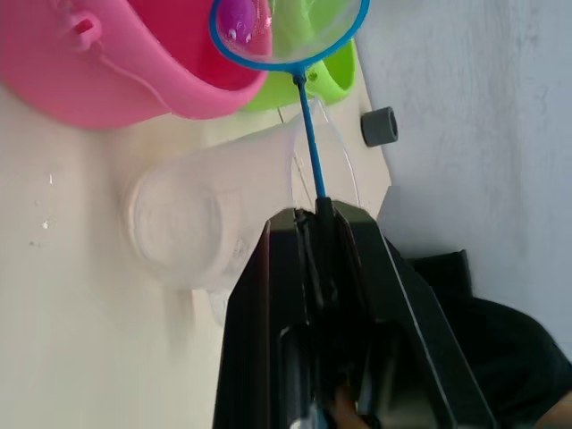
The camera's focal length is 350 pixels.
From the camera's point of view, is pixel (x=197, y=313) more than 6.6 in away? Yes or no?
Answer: Yes
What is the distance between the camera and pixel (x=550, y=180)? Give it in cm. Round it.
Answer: 68 cm
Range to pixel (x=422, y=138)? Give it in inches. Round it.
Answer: 29 in
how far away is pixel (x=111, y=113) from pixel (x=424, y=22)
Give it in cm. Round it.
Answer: 63 cm
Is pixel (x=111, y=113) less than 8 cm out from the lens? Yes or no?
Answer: No
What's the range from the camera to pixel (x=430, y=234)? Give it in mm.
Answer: 839 mm
